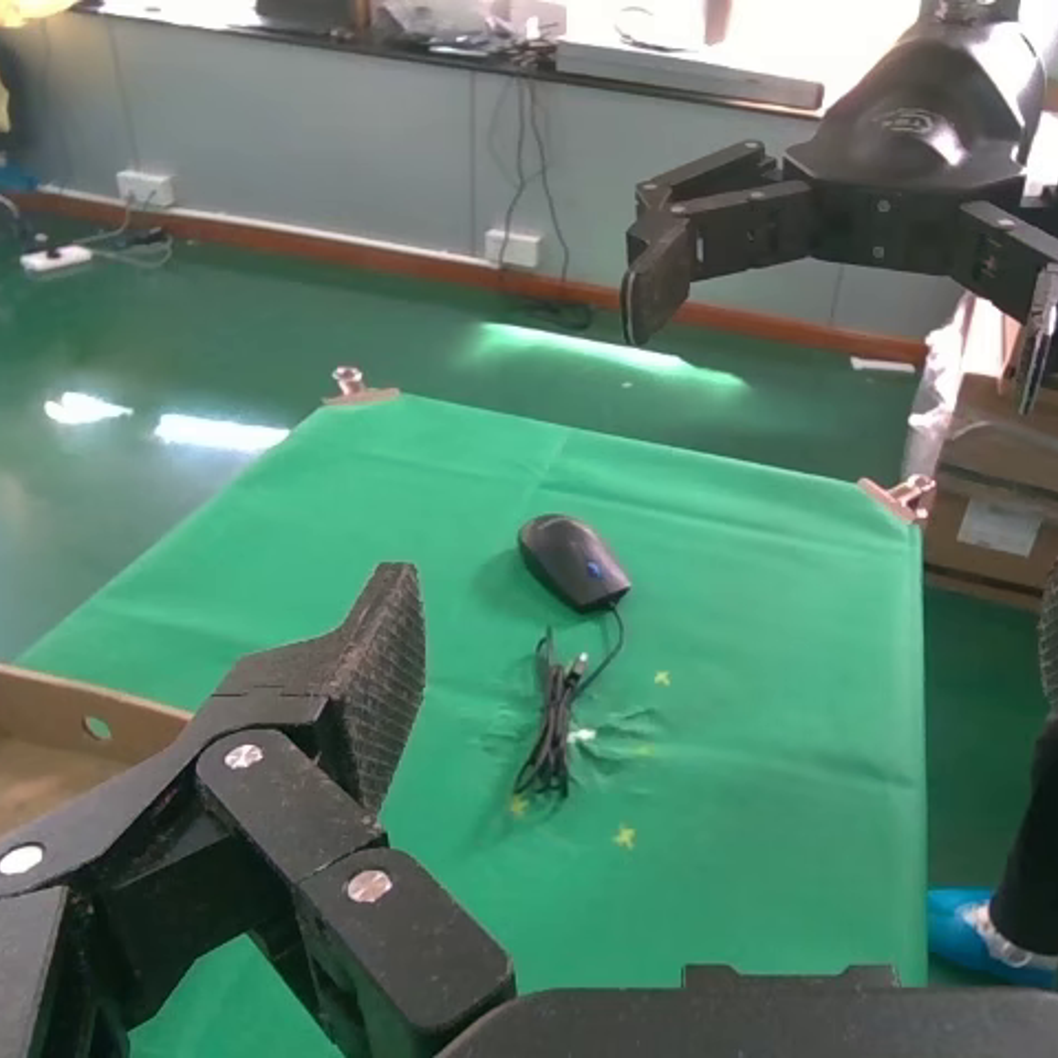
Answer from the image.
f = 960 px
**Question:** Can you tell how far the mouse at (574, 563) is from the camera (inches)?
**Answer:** Roughly 29.1 in from the viewpoint.

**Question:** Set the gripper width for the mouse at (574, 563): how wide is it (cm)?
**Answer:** Around 5.9 cm across.

